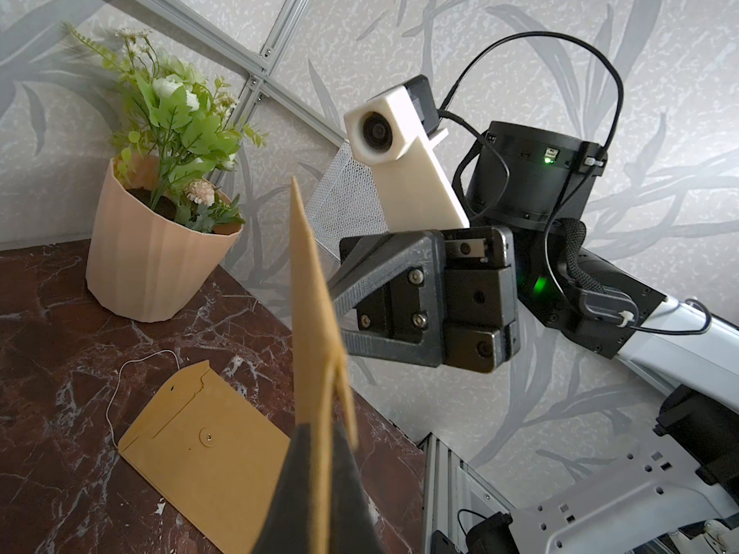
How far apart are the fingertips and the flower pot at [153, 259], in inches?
approx. 16.8 in
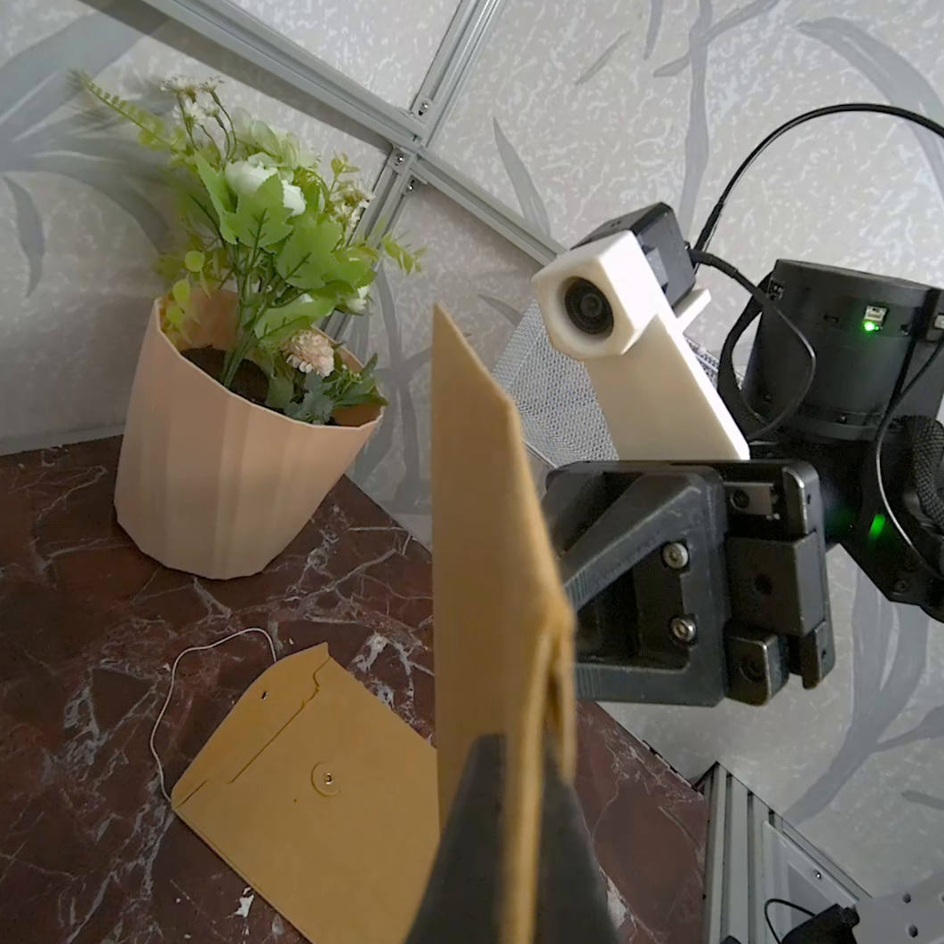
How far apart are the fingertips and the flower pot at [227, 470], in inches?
approx. 17.0 in
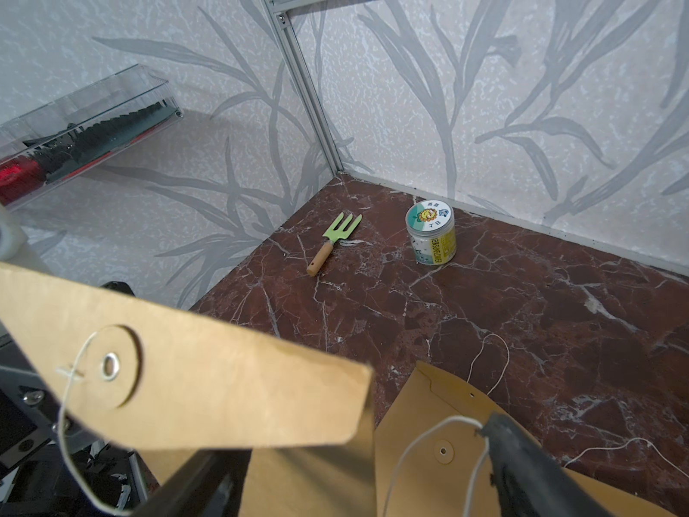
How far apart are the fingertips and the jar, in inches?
approx. 17.5 in
